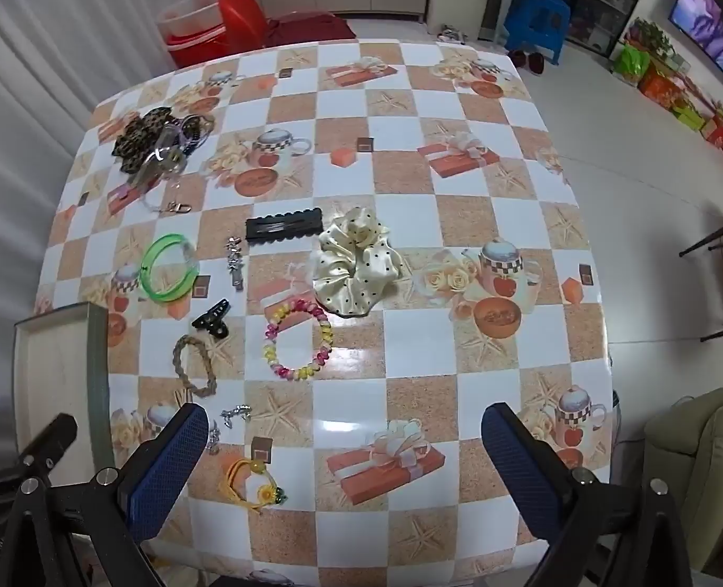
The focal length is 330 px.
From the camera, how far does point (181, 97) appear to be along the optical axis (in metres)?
0.404

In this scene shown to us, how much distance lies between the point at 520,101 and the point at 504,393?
0.419 m

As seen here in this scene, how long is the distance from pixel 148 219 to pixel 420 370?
0.364 m

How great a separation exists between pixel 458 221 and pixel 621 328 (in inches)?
39.51

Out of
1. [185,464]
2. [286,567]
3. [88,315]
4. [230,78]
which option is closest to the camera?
[185,464]

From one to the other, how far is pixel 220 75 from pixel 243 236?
332 millimetres

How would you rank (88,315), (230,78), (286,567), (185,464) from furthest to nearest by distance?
1. (230,78)
2. (88,315)
3. (286,567)
4. (185,464)

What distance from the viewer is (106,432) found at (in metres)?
0.251

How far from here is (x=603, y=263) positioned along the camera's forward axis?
0.943 metres

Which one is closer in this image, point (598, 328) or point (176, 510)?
point (176, 510)

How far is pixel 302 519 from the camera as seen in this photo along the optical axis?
0.240 meters

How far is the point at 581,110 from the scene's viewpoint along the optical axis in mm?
1175

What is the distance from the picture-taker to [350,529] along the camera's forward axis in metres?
0.238

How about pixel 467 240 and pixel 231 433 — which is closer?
pixel 231 433

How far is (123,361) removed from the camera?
0.287 meters

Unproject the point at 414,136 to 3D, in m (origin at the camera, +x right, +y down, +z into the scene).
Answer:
(0.068, -0.196, 0.365)

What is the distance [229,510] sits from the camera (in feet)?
0.790

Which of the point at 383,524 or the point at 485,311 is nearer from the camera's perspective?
the point at 383,524

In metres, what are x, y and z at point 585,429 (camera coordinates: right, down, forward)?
(0.241, 0.138, 0.260)

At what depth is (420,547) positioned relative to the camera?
0.230m

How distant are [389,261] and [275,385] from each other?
0.497 ft

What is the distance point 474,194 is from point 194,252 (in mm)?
319

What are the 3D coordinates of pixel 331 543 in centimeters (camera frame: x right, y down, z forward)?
(-2.5, 22.9, 23.2)
